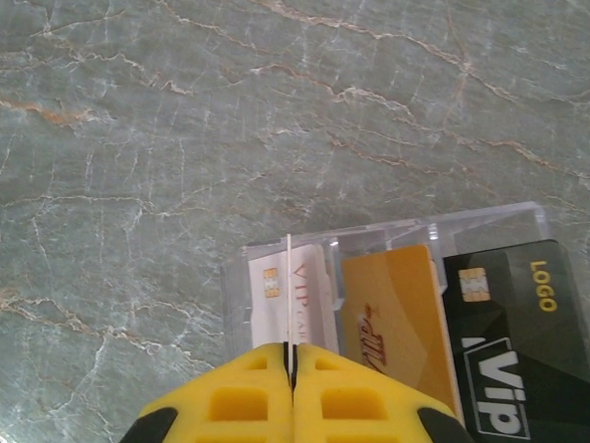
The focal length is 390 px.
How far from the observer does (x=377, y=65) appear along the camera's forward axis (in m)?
0.207

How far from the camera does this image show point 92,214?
19.5cm

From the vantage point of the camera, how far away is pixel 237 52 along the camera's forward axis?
8.34 inches

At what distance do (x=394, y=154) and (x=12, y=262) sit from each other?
198mm

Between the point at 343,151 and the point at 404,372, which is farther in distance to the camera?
the point at 343,151

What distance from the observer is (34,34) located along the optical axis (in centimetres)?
21.8

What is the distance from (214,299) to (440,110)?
149mm

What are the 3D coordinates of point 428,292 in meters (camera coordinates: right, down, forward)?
(0.044, 0.023, 0.128)

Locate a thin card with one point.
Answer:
[290, 282]

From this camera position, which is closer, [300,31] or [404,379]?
[404,379]

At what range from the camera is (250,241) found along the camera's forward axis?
189 millimetres

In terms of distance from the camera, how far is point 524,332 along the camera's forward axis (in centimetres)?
12.2

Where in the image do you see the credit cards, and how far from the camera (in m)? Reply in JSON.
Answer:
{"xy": [397, 312], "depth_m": 0.134}

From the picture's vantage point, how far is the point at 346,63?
0.208 meters

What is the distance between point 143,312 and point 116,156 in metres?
0.081

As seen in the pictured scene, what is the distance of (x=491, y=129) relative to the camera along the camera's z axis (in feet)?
0.648

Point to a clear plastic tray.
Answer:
(391, 234)

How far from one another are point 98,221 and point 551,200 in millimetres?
224

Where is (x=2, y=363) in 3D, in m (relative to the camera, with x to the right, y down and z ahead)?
(-0.137, 0.066, 0.181)
